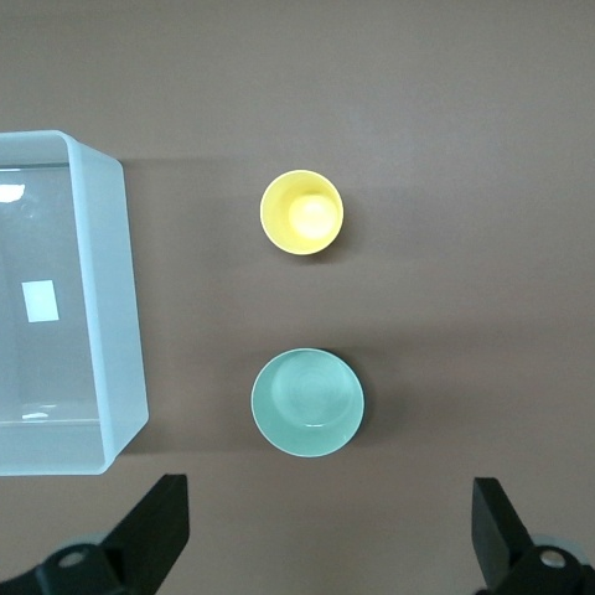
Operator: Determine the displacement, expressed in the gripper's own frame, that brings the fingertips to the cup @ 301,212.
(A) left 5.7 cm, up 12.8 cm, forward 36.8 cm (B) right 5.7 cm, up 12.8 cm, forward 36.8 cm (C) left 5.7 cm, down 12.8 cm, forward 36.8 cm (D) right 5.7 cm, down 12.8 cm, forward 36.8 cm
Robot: (A) left 5.7 cm, up 12.8 cm, forward 36.8 cm
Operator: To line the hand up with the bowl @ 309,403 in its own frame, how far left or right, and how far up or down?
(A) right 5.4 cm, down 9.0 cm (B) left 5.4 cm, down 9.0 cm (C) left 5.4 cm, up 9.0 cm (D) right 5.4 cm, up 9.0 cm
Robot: (B) left 5.4 cm, down 9.0 cm
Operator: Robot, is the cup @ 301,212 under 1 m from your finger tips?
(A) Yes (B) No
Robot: (A) Yes
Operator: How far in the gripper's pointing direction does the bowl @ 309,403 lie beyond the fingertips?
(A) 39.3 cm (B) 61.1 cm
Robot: (A) 39.3 cm
